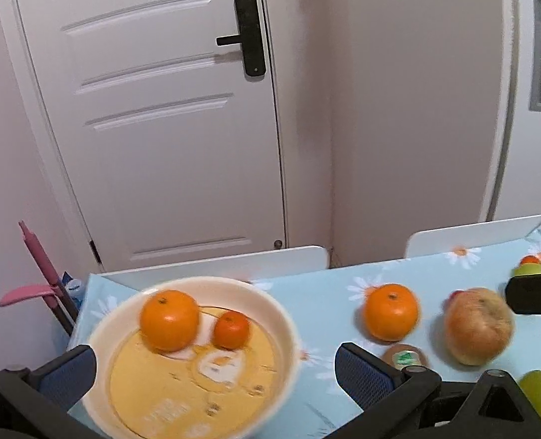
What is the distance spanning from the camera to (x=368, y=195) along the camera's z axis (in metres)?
1.058

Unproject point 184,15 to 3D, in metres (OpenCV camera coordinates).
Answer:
(-0.240, -0.642, 1.008)

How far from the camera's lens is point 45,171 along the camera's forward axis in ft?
3.751

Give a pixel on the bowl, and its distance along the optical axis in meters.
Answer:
[285, 332], 0.330 meters

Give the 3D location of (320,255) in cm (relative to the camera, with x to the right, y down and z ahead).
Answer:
(5.8, 4.1, 42.6)

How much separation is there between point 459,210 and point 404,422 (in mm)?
613

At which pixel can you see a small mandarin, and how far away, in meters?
[231,330], 0.330 meters

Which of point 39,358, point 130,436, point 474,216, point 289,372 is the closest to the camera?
point 130,436

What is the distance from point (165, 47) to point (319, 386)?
1081 millimetres

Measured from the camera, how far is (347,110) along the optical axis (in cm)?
108.9

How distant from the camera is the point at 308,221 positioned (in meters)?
1.475

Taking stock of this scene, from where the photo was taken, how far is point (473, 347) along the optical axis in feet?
0.923

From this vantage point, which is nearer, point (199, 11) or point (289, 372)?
point (289, 372)

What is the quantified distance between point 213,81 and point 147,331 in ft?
3.231

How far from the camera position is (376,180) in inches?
38.51

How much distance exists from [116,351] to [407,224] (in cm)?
69.2

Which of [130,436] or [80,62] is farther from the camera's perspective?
[80,62]

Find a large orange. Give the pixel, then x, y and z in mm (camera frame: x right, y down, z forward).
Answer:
[169, 320], at (-92, 92, 322)

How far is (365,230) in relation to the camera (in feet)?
3.683

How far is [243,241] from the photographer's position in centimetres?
147.2
